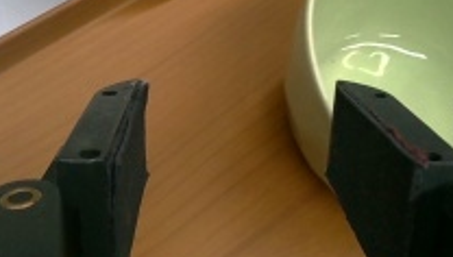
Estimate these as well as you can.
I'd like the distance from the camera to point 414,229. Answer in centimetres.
Estimated at 7.8 centimetres.
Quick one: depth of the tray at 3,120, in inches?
The depth is 7.0 inches.
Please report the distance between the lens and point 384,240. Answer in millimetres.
Somewhere near 86 millimetres.
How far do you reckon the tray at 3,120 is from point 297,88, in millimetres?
About 112 millimetres apart.
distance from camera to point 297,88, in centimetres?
About 16.2 centimetres from the camera.
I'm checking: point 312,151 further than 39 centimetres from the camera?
No.
